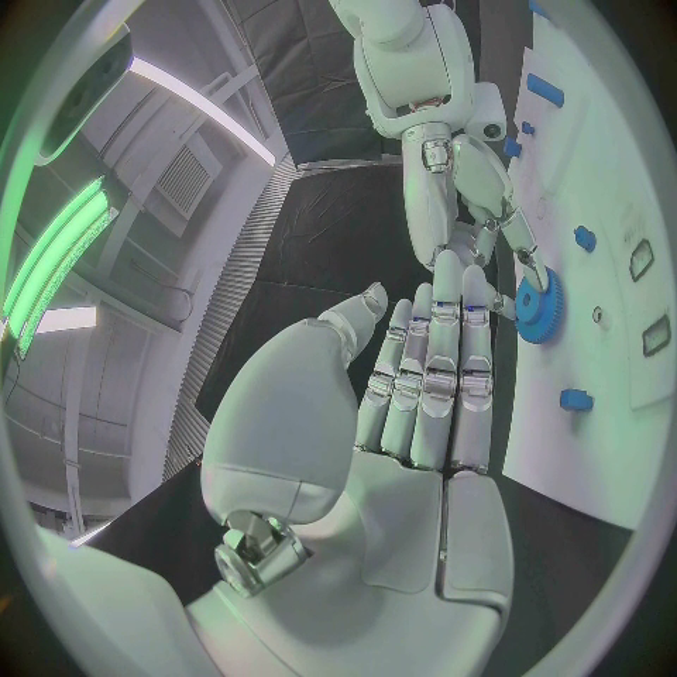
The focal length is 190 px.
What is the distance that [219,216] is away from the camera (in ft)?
4.860

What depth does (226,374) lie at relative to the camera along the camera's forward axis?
95.1cm

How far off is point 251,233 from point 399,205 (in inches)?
41.76

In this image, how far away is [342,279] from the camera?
2.786 ft

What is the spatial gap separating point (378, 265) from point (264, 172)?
1.525 metres

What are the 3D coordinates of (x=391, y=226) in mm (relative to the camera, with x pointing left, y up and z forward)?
(-235, 437, 829)

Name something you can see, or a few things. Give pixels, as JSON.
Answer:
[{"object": "gear", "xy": [536, 302]}]

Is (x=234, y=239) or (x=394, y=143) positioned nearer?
(x=394, y=143)

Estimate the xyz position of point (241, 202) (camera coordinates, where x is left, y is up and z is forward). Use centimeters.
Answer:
(91.8, 102.0, 144.1)

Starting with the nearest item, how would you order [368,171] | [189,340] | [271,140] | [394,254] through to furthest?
1. [394,254]
2. [368,171]
3. [189,340]
4. [271,140]

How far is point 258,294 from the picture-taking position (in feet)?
3.394

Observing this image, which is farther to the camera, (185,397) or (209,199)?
(209,199)

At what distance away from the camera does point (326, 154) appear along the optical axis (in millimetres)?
1069

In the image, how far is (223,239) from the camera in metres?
1.379

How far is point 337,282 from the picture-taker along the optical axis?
0.855 metres

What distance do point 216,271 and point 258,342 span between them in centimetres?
82.1

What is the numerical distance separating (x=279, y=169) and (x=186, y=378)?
1.585 meters

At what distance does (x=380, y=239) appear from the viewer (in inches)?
32.77
